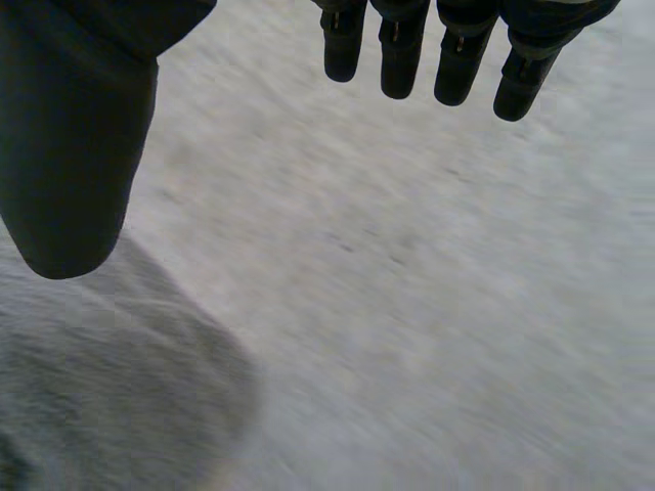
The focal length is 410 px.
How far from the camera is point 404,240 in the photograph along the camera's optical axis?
564 millimetres

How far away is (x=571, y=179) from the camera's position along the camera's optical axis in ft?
1.869

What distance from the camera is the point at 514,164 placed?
56.2cm

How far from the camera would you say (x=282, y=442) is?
0.587m

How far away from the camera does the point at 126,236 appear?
1.770ft

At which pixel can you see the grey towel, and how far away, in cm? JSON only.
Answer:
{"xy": [103, 400], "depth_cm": 56.0}

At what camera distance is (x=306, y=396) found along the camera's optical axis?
22.88 inches

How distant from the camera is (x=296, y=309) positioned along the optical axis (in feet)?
1.855

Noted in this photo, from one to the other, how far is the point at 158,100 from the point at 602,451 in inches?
32.76

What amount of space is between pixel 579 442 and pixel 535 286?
0.262 metres

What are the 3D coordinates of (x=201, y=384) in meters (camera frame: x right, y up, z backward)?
(-0.173, -0.200, -0.567)

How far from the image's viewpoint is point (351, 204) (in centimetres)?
55.4

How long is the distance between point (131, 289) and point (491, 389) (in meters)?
0.537

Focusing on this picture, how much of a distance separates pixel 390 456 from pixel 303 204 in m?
0.398

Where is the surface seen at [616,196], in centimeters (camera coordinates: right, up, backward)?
(42.3, 6.6, -57.7)
